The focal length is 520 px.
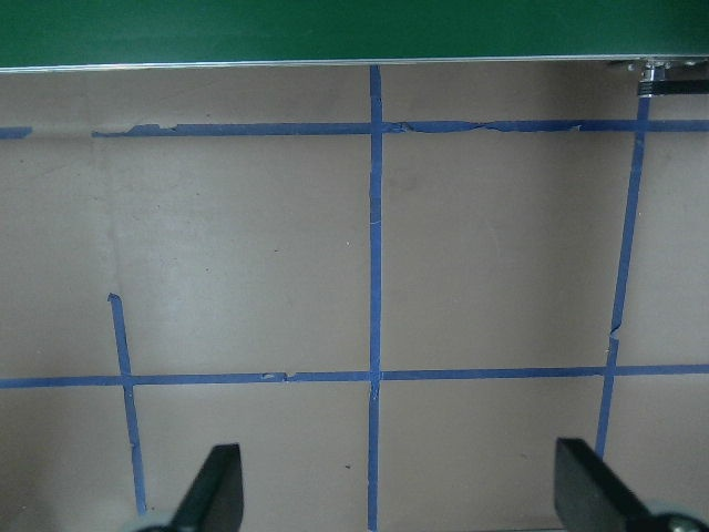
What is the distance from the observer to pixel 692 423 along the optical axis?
0.538 metres

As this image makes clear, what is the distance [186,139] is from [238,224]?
0.284ft

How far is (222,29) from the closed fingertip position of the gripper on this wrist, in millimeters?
325

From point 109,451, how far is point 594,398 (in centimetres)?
50.2

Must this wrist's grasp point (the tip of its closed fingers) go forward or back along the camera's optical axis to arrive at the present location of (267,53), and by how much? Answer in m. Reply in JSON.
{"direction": "forward", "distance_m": 0.210}

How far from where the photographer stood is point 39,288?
484 millimetres

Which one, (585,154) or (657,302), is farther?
(657,302)

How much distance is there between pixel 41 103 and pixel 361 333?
0.351m

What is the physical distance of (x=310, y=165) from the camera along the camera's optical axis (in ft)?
1.517

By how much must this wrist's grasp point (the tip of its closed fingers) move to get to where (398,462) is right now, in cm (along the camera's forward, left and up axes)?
(38.1, -3.2, -14.9)

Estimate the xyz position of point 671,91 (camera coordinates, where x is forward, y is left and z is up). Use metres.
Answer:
(0.408, -0.251, 0.139)

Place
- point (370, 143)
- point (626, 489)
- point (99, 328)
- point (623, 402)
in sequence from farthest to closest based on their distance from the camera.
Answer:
point (623, 402), point (99, 328), point (370, 143), point (626, 489)

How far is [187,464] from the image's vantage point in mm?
536

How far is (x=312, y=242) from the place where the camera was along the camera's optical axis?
1.575 feet

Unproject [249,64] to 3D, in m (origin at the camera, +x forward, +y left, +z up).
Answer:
(0.377, 0.078, 0.147)

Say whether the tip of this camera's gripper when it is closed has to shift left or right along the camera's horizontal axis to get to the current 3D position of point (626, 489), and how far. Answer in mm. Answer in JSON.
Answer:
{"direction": "right", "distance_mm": 49}

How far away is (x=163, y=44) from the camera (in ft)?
1.207

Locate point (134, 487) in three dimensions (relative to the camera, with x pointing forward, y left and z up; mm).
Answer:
(541, 234, -233)

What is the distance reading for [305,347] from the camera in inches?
19.93

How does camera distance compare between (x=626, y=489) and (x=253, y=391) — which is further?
(x=253, y=391)

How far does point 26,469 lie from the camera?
53.3 centimetres

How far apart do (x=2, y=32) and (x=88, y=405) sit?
0.342 metres

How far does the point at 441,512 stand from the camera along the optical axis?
55.8 centimetres

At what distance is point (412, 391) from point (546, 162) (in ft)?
0.837

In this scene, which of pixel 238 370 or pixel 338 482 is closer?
pixel 238 370

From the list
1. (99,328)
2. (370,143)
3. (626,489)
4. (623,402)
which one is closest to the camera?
(626,489)

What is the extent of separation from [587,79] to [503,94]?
7.5 cm
